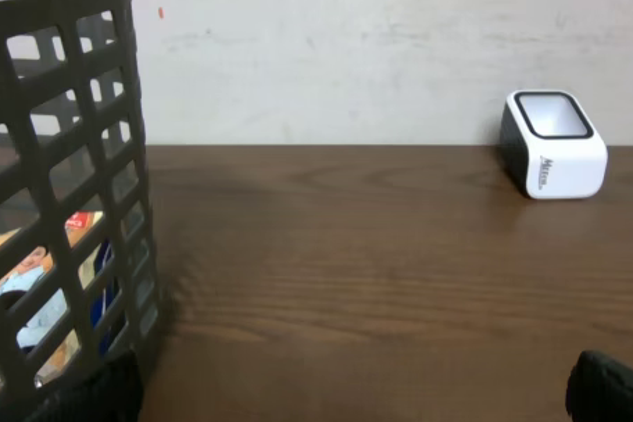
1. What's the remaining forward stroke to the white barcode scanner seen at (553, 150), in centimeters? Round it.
38
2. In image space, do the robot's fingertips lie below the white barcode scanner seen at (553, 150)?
Yes.
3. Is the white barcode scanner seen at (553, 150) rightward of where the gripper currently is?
Yes.
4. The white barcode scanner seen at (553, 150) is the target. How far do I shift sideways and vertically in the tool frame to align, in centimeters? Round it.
21 to the right, then 7 down
